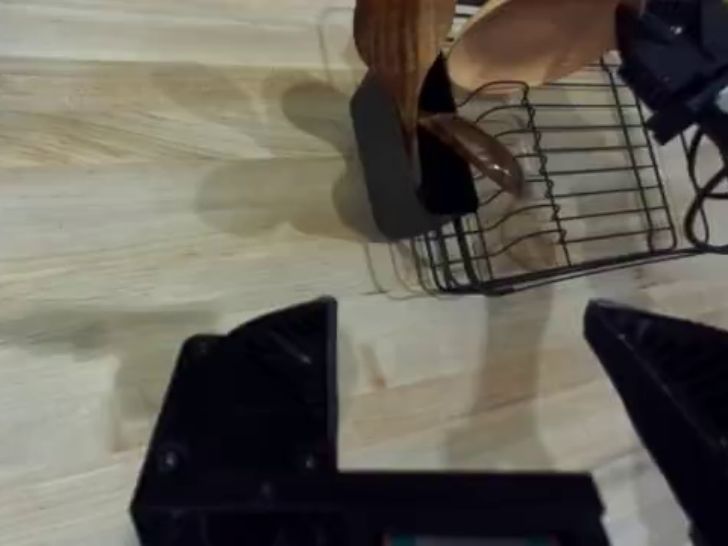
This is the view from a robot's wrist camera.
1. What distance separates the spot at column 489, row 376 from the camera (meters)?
0.576 meters.
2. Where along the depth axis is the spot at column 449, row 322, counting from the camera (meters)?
0.568 meters.
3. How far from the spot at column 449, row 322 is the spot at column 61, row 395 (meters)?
0.357 meters.
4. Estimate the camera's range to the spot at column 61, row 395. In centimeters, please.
40.5 centimeters.
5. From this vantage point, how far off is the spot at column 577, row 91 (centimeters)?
71.8 centimeters.
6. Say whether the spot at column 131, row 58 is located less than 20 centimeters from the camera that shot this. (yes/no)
No.
